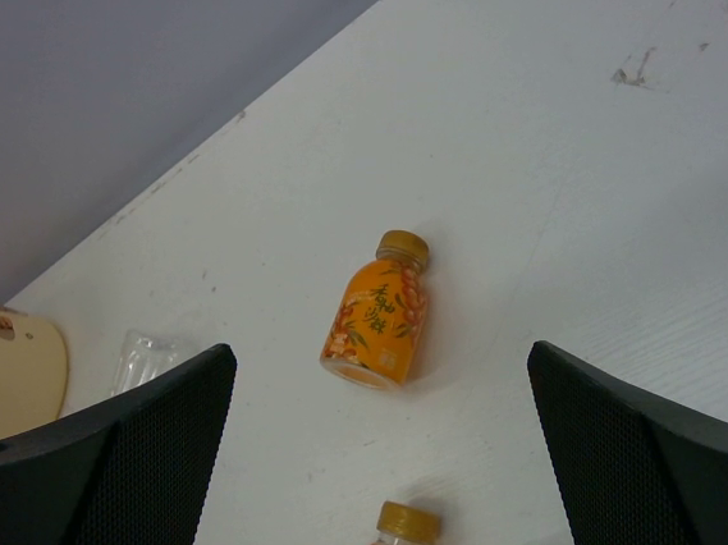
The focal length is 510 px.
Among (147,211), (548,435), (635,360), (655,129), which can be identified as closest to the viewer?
(548,435)

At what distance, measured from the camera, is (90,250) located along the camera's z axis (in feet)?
2.358

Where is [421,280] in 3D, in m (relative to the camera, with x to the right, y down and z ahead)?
(0.047, 0.007, 0.412)

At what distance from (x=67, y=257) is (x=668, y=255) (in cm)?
76.3

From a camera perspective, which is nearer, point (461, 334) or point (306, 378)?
point (461, 334)

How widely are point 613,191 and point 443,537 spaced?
272 millimetres

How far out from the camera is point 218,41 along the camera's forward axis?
0.573 metres

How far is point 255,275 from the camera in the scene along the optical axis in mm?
521

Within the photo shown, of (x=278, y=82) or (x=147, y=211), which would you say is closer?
(x=278, y=82)

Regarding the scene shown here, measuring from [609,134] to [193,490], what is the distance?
36.4 centimetres

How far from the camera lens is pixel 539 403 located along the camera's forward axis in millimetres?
138

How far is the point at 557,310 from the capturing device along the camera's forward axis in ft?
1.137

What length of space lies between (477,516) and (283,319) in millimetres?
246

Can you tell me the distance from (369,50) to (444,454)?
0.406 metres

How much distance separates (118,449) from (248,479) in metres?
0.396

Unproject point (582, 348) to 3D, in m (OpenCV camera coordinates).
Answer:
(0.147, 0.051, 0.330)

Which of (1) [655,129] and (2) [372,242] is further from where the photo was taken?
(2) [372,242]

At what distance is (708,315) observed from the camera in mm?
296

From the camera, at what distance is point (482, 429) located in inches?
13.77

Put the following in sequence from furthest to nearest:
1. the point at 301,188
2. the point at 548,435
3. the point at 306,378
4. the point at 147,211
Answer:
the point at 147,211 → the point at 301,188 → the point at 306,378 → the point at 548,435

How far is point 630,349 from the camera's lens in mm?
314

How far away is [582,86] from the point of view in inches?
15.23

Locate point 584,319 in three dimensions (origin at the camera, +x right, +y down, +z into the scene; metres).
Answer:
(0.150, 0.032, 0.335)
